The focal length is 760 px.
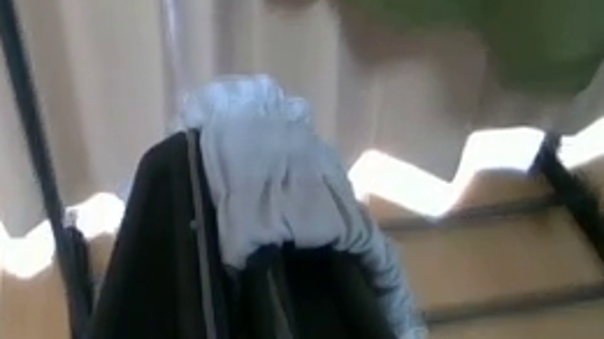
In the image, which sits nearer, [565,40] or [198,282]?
[198,282]

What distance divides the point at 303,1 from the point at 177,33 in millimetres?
156

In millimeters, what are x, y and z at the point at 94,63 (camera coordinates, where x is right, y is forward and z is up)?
(-267, 948, 136)

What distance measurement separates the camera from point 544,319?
1082 mm

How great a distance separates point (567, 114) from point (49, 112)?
73.5 centimetres

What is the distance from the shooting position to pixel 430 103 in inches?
43.86

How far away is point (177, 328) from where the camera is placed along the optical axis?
0.09 meters

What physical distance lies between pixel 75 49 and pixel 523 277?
68.5cm

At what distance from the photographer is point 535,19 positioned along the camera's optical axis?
76.5cm

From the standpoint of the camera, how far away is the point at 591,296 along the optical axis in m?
1.10

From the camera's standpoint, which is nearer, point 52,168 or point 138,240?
point 138,240

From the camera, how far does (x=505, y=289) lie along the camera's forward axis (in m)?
1.11

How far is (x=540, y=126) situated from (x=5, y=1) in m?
0.82

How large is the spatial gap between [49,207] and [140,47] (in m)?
0.23

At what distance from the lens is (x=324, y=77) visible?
1032mm

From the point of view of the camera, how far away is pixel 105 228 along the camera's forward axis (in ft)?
3.80

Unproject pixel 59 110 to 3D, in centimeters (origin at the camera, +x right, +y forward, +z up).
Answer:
(-32.7, 99.0, 8.1)

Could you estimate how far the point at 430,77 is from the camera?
1.08 metres

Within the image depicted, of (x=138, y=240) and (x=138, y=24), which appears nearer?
(x=138, y=240)

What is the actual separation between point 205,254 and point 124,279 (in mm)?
11

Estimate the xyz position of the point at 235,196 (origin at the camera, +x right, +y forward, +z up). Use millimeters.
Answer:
(-9, 104, -4)
